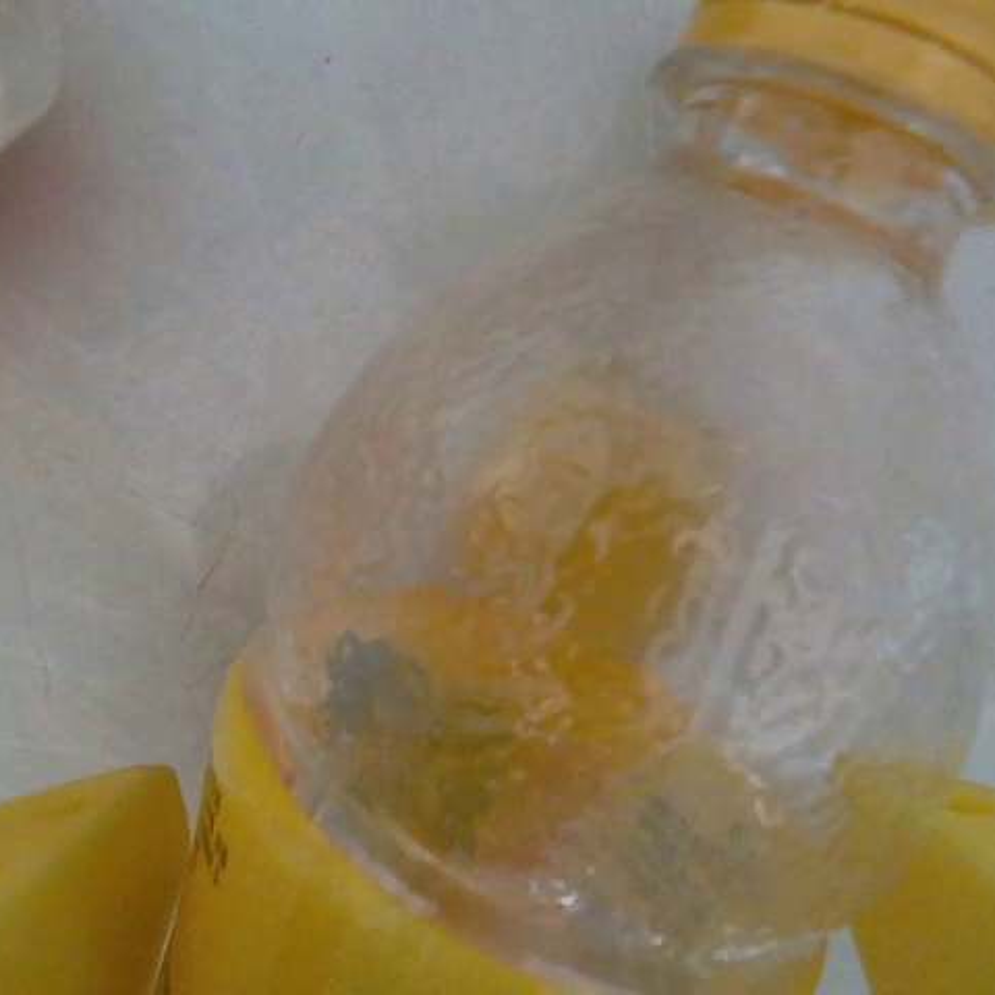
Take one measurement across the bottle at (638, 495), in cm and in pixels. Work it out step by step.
True span ≈ 9.3 cm
Endpoints: (323, 434), (986, 563)
Span in pixels = √((986 - 323)² + (563 - 434)²) = 675 px
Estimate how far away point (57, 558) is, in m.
0.11
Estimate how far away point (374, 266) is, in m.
0.10
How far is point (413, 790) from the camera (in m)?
0.06
